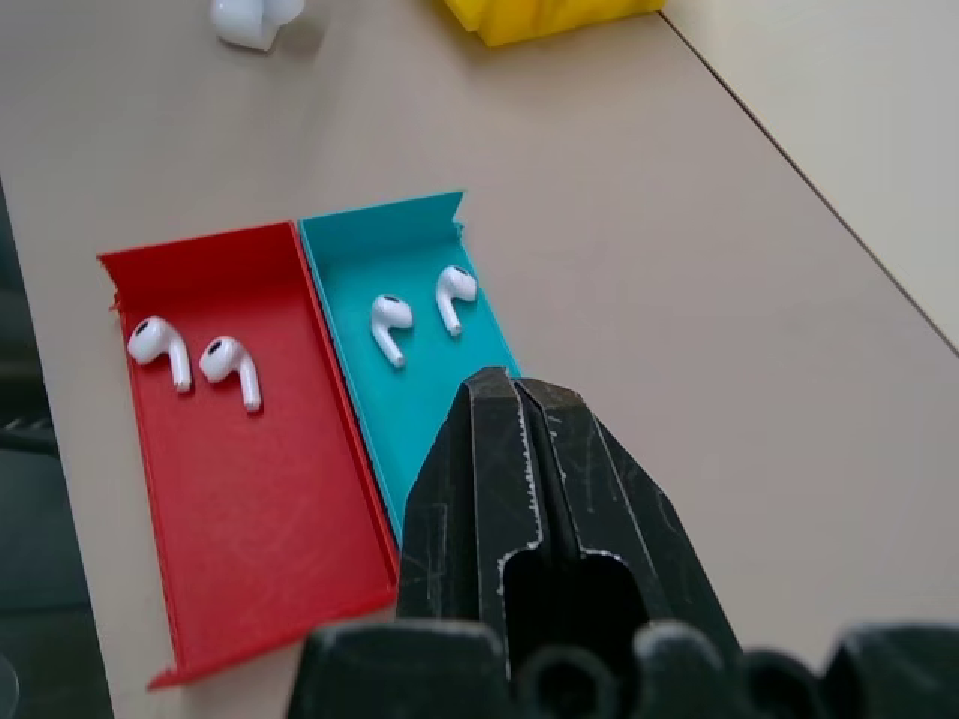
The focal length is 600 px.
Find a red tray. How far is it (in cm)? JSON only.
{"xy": [274, 539], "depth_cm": 20.6}
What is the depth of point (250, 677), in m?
0.186
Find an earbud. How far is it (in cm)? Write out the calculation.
Pixel: (155, 337)
Edges: (135, 330), (189, 368)
Span in pixels = √((189 - 135)² + (368 - 330)²) = 66 px
Physical span ≈ 2.5 cm
Depth = focal length · physical span / span in pixels = 600 · 2.5 / 66 = 22.7 cm
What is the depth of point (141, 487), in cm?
21.0
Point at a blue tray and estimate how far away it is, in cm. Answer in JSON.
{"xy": [367, 253], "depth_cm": 26.7}
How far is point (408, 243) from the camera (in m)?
0.272
